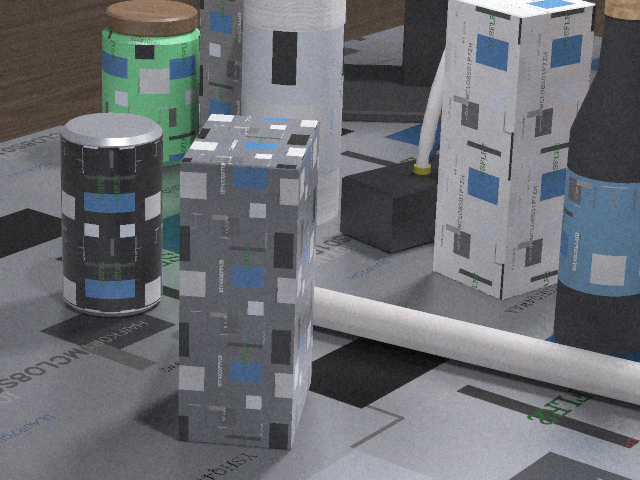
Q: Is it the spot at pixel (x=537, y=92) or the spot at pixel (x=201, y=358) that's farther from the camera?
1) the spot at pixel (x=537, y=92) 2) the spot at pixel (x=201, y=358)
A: 1
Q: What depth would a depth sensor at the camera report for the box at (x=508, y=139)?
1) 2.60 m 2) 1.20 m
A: 2
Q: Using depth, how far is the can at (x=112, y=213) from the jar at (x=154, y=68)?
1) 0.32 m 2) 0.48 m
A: 1
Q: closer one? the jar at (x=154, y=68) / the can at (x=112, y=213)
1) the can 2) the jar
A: 1
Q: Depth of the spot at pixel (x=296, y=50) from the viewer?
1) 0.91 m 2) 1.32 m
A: 2
